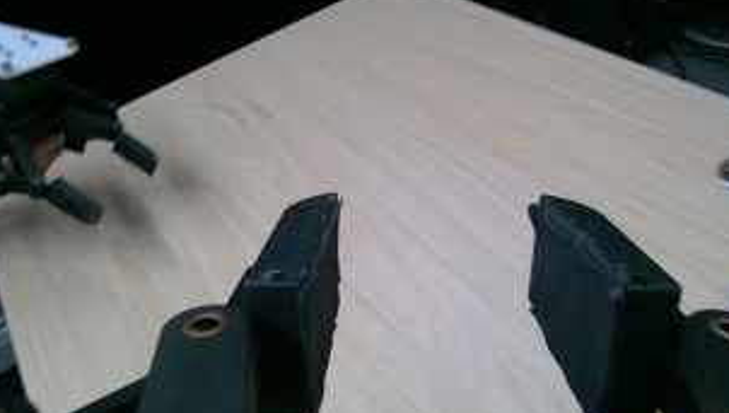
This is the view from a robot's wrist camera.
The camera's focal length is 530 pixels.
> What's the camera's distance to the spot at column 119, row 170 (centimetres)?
That's 54 cm.
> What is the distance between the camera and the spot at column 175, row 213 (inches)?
Roughly 19 in from the viewpoint.
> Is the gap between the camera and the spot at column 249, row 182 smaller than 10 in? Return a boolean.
false
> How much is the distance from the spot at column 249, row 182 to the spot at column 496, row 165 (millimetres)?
Roughly 226 mm.
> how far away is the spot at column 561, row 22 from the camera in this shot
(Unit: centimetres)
148 cm, roughly.
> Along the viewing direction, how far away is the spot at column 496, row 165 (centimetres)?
45 cm or so.
